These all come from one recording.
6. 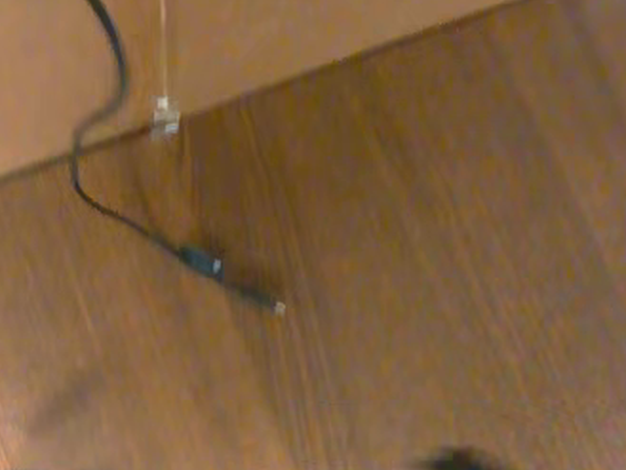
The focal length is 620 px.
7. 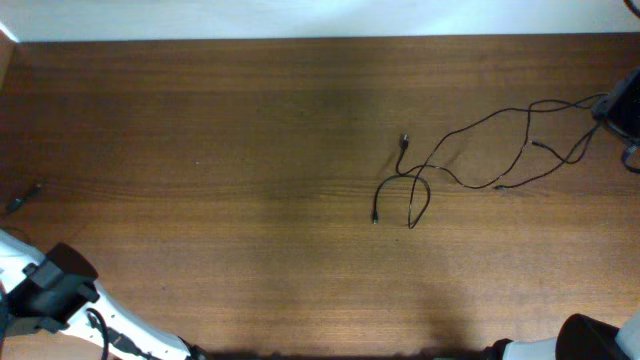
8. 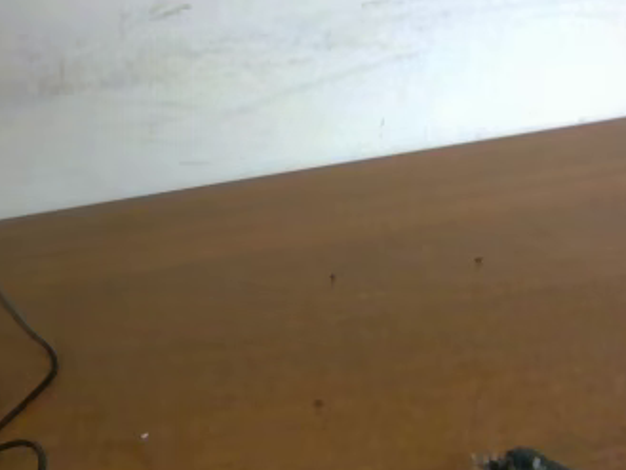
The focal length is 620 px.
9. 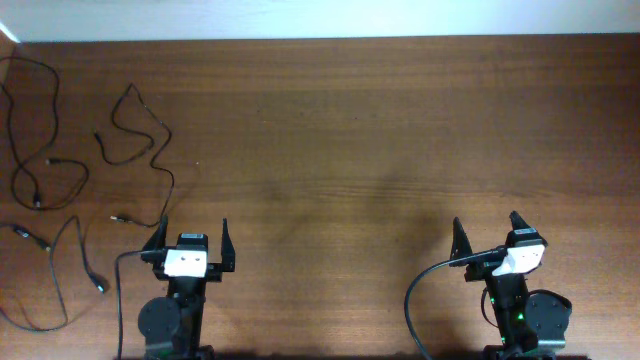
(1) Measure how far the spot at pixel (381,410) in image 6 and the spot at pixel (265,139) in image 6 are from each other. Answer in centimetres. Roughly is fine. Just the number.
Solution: 21
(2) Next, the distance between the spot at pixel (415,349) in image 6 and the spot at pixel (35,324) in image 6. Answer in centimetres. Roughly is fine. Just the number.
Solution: 27
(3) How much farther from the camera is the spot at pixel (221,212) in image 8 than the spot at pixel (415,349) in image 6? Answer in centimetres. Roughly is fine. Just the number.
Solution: 11
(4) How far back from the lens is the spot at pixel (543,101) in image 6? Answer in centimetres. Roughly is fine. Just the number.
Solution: 53
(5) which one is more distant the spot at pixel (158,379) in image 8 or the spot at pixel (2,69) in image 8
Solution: spot at pixel (2,69) in image 8
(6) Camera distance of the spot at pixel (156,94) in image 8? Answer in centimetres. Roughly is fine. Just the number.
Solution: 58
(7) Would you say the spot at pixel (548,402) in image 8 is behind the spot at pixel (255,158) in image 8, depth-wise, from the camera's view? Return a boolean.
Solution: False
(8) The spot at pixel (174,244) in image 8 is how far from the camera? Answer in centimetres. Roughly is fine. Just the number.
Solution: 52
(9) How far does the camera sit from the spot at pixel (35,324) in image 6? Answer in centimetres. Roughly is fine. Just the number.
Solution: 41
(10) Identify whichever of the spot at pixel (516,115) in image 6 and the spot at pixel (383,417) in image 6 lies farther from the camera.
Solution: spot at pixel (516,115) in image 6
